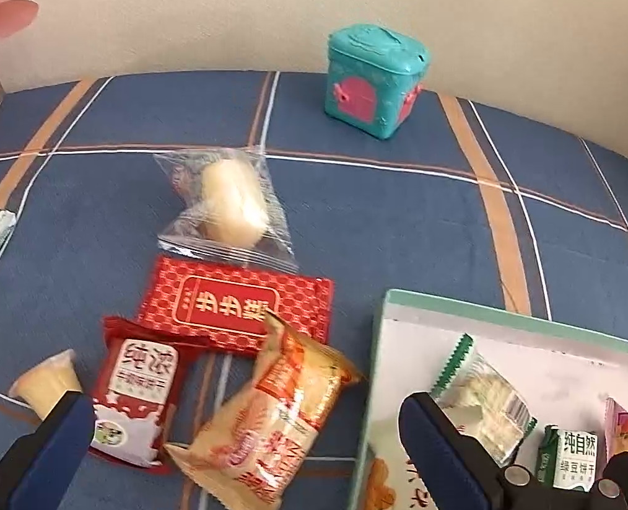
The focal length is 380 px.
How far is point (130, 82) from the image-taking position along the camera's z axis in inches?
14.58

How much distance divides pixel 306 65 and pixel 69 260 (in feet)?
1.147

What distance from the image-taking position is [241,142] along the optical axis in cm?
31.2

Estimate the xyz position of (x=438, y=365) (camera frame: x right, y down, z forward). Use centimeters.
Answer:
(7.8, 6.5, 21.9)

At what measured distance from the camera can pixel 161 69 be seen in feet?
1.361

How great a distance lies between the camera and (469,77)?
42.8cm

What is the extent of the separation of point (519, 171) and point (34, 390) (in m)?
0.436

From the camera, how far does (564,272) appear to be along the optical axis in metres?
0.280

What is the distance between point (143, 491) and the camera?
15.6 cm

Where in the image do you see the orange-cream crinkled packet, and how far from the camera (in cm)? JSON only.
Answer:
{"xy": [277, 421], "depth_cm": 15.7}

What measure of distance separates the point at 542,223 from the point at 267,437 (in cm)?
30.1

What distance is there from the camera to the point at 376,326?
0.208m

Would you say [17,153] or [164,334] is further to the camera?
[17,153]

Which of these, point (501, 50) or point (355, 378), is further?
point (501, 50)

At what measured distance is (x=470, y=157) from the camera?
343mm

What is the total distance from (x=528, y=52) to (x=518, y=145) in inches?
5.87

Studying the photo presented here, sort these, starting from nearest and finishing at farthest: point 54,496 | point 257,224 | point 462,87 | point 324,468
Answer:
point 54,496
point 324,468
point 257,224
point 462,87

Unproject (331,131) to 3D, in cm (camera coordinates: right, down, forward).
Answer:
(1.8, -11.2, 33.7)
